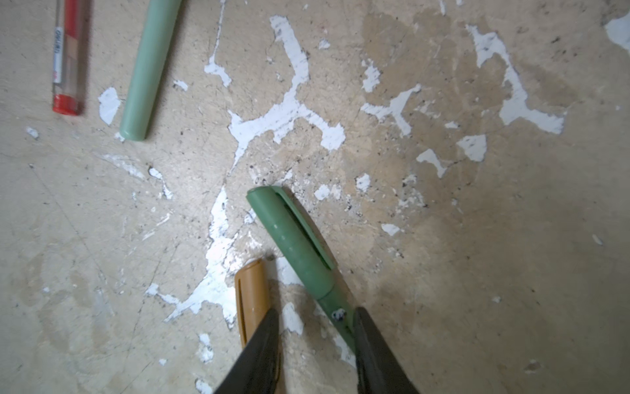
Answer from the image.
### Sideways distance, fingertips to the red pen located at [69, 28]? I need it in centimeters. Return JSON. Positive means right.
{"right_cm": -12.3}

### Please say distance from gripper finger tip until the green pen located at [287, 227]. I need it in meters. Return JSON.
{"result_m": 0.040}

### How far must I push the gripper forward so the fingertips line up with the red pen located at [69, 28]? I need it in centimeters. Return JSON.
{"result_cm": 7.0}

